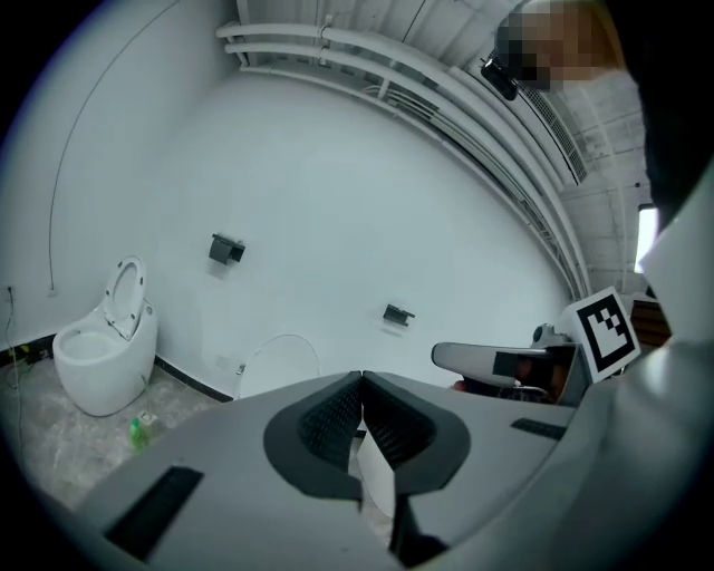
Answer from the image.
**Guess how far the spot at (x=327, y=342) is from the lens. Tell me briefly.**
The estimated depth of the spot at (x=327, y=342) from the camera is 39.8 inches.

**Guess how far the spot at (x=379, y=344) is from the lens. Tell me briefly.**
The estimated depth of the spot at (x=379, y=344) from the camera is 42.8 inches.

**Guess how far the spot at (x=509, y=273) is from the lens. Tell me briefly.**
The estimated depth of the spot at (x=509, y=273) from the camera is 53.1 inches.

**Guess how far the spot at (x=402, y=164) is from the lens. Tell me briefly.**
The estimated depth of the spot at (x=402, y=164) from the camera is 40.5 inches.

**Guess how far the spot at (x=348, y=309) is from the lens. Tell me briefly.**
The estimated depth of the spot at (x=348, y=309) from the camera is 40.3 inches.

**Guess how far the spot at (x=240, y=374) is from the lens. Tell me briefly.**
The estimated depth of the spot at (x=240, y=374) from the camera is 24.1 inches.

